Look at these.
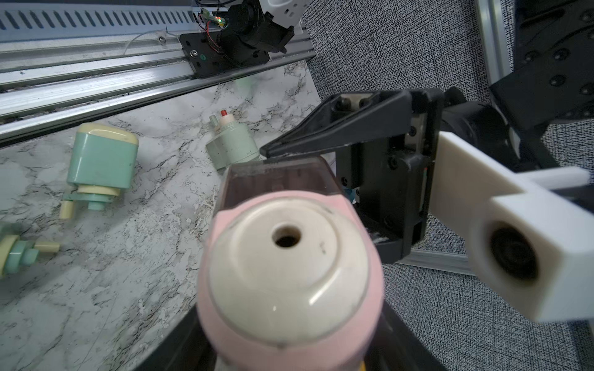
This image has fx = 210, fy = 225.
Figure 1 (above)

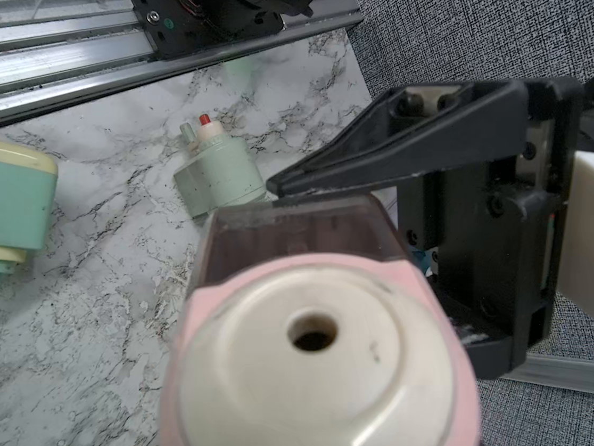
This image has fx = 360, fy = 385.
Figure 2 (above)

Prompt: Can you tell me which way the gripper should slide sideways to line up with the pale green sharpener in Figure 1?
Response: left

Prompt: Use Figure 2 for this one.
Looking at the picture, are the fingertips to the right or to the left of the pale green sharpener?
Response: right

